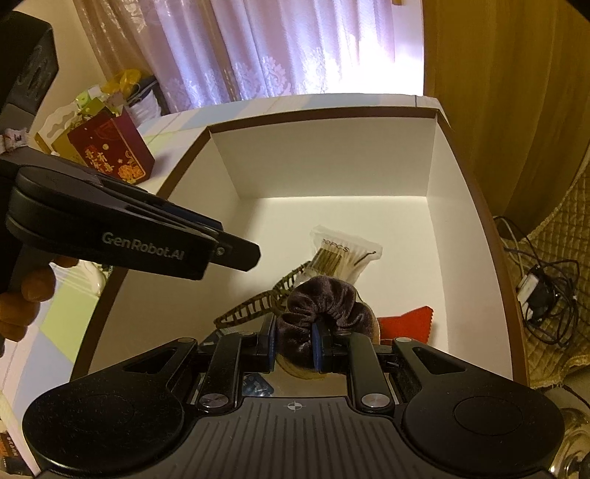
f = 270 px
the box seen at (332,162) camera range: 291 mm.
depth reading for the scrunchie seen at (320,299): 139 mm.
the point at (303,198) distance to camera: 339 mm.
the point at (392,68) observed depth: 1066 mm.
